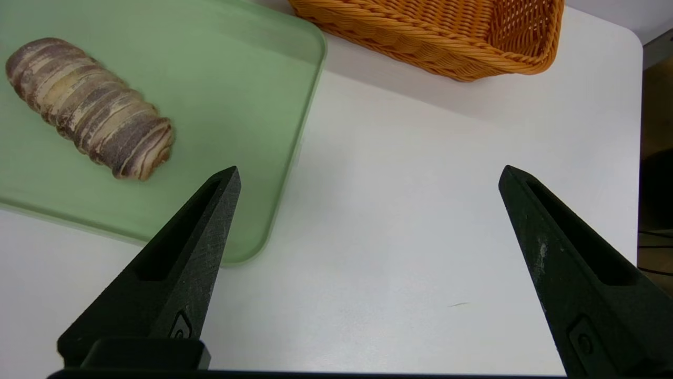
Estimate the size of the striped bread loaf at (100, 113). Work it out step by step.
Actual size: about 14.9 cm
Opposite edges: (23, 45), (159, 165)
Apparent size = sqrt((159 - 23)^2 + (165 - 45)^2) = 181 px
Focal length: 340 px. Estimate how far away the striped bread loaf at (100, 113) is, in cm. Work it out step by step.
Distance from the camera = focal length * actual size / apparent size = 340 * 14.9 / 181 = 28.0 cm
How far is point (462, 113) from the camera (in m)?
0.39
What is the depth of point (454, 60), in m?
0.35
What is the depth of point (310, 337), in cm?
30.9
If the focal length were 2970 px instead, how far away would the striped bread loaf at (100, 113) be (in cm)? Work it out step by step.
Distance from the camera = focal length * actual size / apparent size = 2970 * 14.9 / 181 = 244.5 cm
